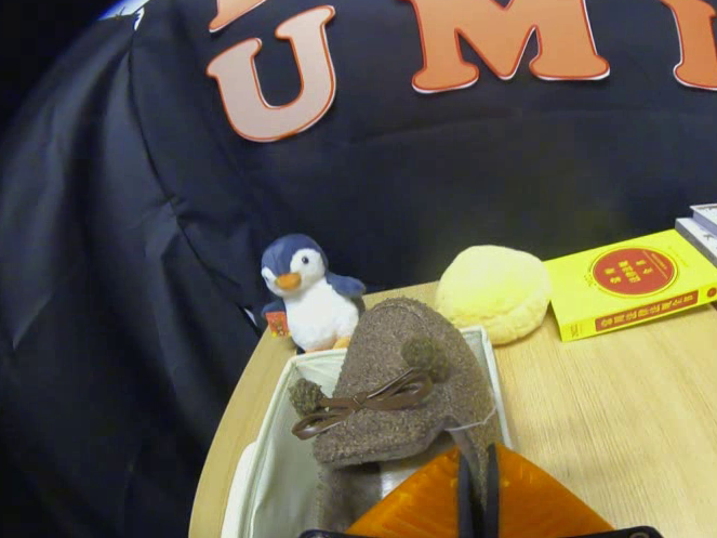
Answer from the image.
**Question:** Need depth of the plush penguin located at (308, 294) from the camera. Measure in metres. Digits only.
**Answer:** 0.536

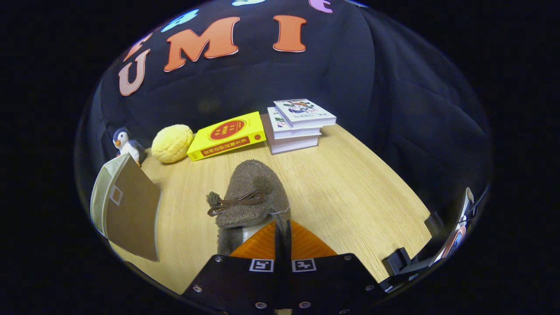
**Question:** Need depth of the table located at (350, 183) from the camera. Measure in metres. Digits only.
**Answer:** 0.321

